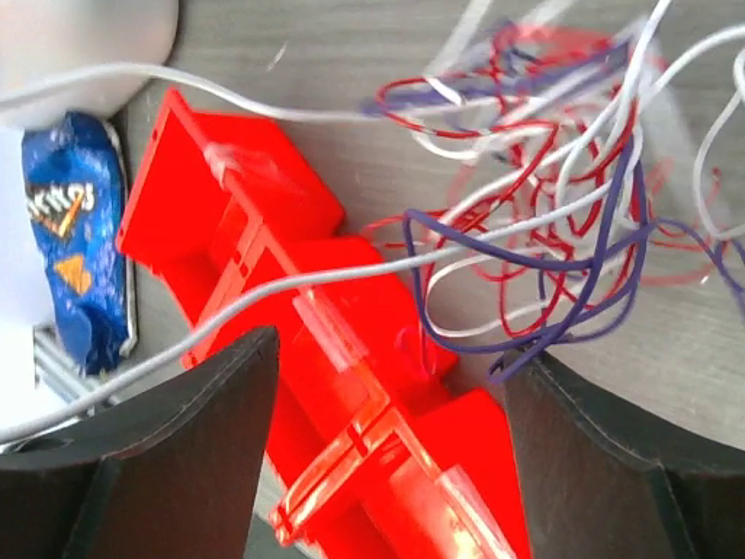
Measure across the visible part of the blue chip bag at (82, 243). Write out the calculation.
True size: about 25.2 cm
Edge pixels: (66, 114), (99, 372)
Size in the image = sqrt((99 - 66)^2 + (372 - 114)^2) = 260 px
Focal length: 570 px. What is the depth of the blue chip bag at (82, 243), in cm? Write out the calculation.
Distance from the camera = focal length * true size / size in the image = 570 * 25.2 / 260 = 55.2 cm
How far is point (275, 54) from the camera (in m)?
0.40
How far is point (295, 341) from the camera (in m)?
0.42
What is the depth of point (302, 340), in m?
0.41
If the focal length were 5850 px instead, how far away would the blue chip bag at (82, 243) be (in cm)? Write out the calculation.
Distance from the camera = focal length * true size / size in the image = 5850 * 25.2 / 260 = 567.0 cm
